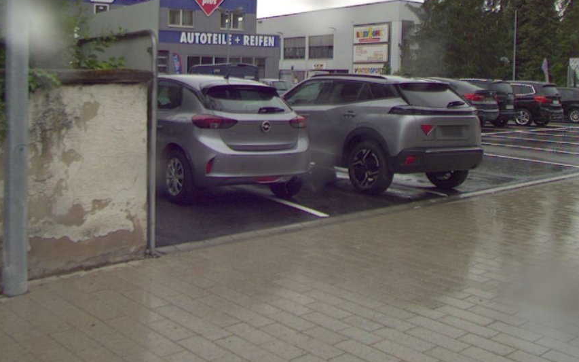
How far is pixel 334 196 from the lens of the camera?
854 centimetres

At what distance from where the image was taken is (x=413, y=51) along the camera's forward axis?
78.1 metres

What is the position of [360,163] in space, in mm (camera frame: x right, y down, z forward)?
(938, -248, 9280)

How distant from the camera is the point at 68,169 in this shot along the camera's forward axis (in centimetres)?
474

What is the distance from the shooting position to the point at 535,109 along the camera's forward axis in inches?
997

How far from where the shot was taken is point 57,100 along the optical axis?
463 cm

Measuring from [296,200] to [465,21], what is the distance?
182 ft

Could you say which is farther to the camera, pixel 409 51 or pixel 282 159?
pixel 409 51

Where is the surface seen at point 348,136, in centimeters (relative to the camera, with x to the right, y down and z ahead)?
(79, -60, 934)

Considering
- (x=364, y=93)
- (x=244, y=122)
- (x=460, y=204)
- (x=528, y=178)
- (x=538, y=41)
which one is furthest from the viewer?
(x=538, y=41)

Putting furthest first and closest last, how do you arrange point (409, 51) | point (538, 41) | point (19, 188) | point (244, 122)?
1. point (409, 51)
2. point (538, 41)
3. point (244, 122)
4. point (19, 188)

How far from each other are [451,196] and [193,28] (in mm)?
45263

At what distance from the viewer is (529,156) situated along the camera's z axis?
1440 cm

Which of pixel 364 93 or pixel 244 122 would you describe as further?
pixel 364 93

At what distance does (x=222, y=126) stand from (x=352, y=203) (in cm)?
189

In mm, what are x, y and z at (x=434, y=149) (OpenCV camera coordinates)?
(1791, -400, 8753)

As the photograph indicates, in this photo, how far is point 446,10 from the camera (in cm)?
6019

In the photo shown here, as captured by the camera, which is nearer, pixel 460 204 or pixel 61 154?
pixel 61 154

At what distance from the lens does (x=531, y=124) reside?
25143mm

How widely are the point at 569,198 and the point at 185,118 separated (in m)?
5.33

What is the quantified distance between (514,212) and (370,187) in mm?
1732

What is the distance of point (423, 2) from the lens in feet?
221

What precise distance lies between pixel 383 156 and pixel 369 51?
239 ft
